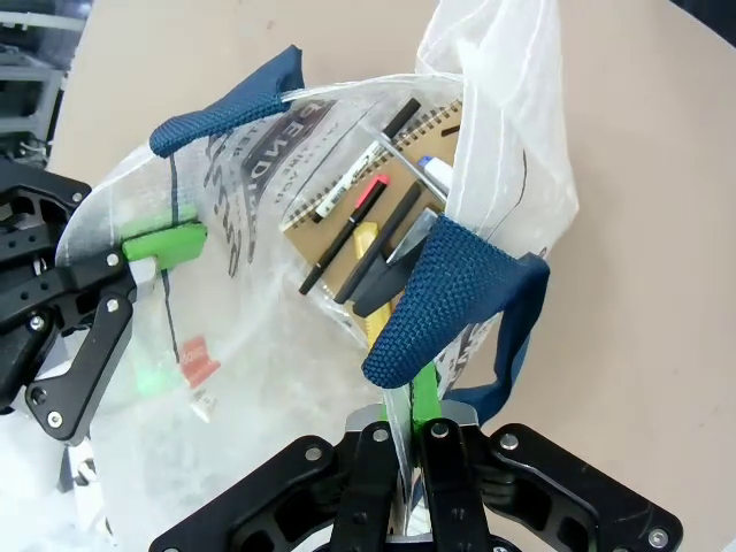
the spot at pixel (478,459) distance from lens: 0.095 meters
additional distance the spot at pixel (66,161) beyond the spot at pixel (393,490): 0.420 meters
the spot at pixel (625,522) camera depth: 0.063 meters
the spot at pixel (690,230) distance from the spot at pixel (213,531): 0.397 meters
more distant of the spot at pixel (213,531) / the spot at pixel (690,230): the spot at pixel (690,230)
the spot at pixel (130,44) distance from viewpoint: 0.423 meters
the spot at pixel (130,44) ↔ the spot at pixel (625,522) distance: 0.633 meters
